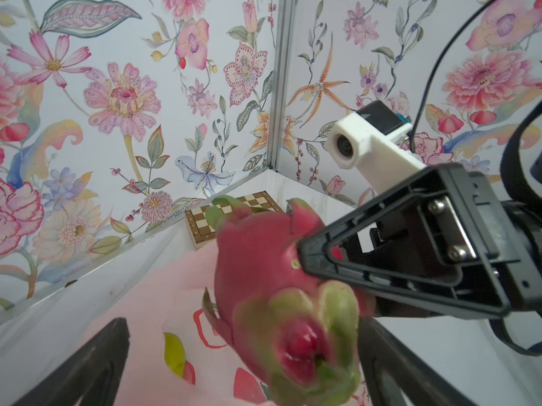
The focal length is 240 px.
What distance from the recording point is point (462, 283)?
4.38 inches

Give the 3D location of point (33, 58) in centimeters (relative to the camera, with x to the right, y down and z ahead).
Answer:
(-36.4, -20.7, 31.7)

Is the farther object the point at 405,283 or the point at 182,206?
the point at 182,206

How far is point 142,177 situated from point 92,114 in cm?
16.6

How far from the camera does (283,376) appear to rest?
0.10 metres

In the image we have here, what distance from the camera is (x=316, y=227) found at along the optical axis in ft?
0.42

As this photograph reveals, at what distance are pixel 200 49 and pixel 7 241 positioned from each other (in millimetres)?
527

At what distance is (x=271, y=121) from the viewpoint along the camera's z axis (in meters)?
0.84

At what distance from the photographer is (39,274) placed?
426mm

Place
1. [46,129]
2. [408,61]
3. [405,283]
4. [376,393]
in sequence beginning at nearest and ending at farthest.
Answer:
[376,393], [405,283], [46,129], [408,61]

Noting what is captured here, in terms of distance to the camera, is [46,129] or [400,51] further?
[400,51]

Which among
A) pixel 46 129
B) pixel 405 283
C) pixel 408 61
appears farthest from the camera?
pixel 408 61

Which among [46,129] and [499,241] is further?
[46,129]

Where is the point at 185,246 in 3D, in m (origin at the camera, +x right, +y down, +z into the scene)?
(-0.204, 0.095, 0.545)

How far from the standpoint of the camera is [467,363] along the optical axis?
0.42 metres

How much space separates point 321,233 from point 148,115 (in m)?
0.52

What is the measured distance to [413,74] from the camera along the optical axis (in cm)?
58.5

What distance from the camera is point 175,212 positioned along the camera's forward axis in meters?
0.66

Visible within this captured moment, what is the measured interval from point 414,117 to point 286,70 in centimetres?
38.5

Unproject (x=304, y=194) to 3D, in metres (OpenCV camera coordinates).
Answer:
(0.097, -0.026, 0.757)

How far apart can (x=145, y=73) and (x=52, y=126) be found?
19.7 centimetres

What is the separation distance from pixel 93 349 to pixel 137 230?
0.58 metres

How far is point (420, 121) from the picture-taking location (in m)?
0.61
